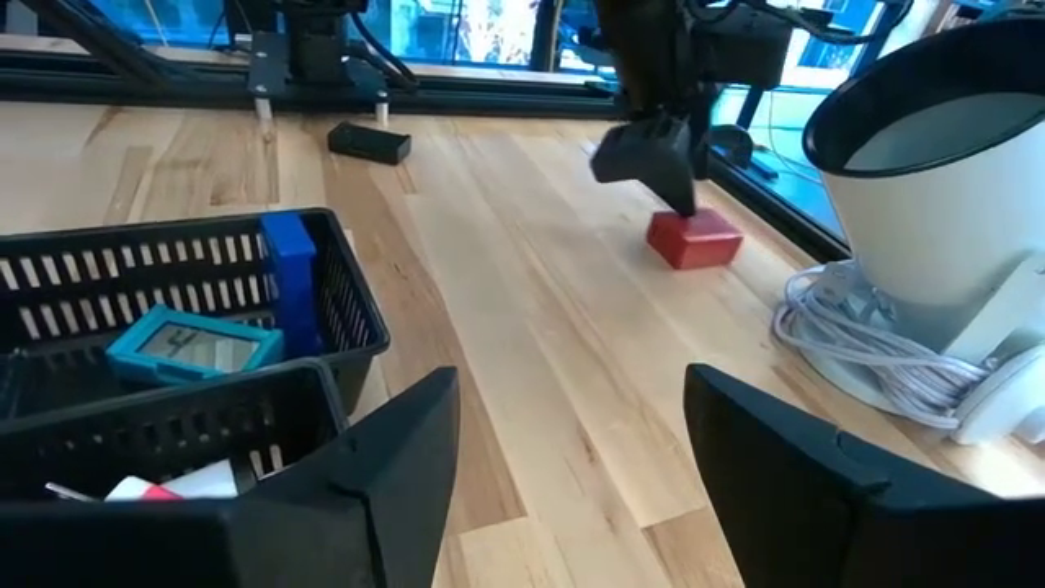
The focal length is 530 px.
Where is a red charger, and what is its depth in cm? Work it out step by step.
Position in the image: (694, 242)
Endpoints: (647, 242), (741, 234)
Apparent size = √((741 - 647)² + (242 - 234)²) = 94 px
True size ≈ 6.9 cm
Depth = focal length × true size / apparent size = 530 × 6.9 / 94 = 38.9 cm
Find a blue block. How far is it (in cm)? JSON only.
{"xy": [291, 247], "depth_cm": 22.5}
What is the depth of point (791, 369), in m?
0.318
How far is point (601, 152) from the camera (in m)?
0.333
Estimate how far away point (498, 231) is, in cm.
38.9
